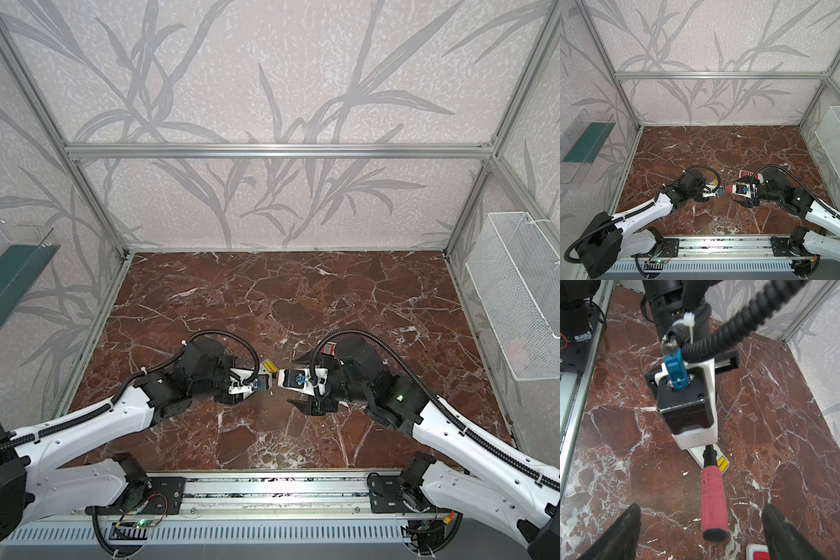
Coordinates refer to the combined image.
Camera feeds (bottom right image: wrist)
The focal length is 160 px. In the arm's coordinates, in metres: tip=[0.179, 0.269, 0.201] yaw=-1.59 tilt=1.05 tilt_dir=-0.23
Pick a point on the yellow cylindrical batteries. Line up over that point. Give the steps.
Yellow cylindrical batteries: pixel (722, 462)
Spot straight below the gripper: (654, 519)
Error right in the image ≈ 0.121 m
Error up in the image ≈ 0.093 m
Image right, in the arm's axes = (cos(yaw), sin(yaw)) = (cos(-1.59), sin(-1.59)) = (-0.019, -1.000)
Image up, in the arm's axes = (-sin(yaw), cos(yaw)) = (1.000, -0.019)
Move = error right · image right + error up · image up = 0.121 · (-0.019, -1.000) + 0.093 · (1.000, -0.019) = (0.091, -0.123) m
Goal = tip + move = (0.179, 0.269) + (0.091, -0.123) = (0.270, 0.146) m
Length of the move = √(0.091² + (-0.123)²) = 0.153 m
Lined up to begin with (within 0.02 m)? 0.153 ≥ 0.02, so no
